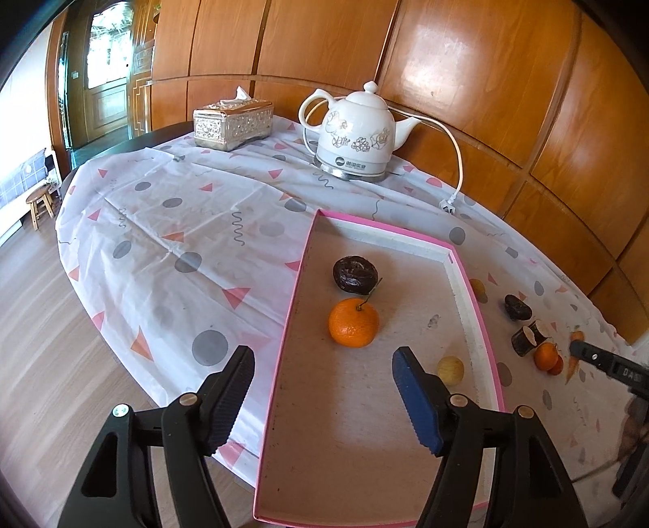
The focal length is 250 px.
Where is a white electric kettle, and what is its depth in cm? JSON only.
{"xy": [359, 133], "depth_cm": 37.8}
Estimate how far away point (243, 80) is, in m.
0.56
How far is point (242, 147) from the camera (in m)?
0.48
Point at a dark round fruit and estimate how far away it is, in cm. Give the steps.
Position in the image: (355, 273)
Edges: (337, 261), (372, 288)
Size in pixels = √((372 - 337)² + (288 - 261)²) = 44 px
Physical size ≈ 4.2 cm
Distance from the camera = focal length · physical size / size in pixels = 250 · 4.2 / 44 = 23.9 cm
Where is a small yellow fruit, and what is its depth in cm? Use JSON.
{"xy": [449, 367], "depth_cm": 18.4}
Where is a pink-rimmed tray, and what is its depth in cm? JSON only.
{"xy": [343, 459], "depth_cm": 14.1}
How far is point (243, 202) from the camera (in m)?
0.33
